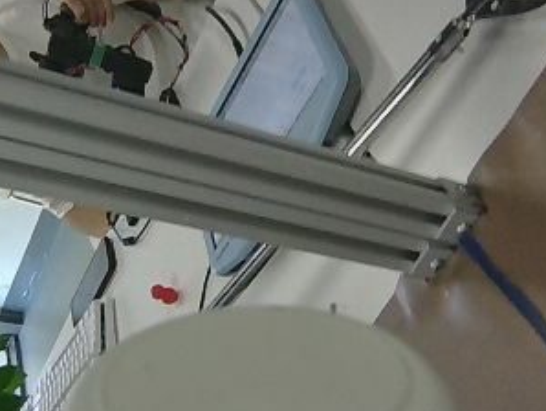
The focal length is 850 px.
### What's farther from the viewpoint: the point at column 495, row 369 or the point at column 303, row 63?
the point at column 303, row 63

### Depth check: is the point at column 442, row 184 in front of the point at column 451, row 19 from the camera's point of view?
yes

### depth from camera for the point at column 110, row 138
17.8 inches

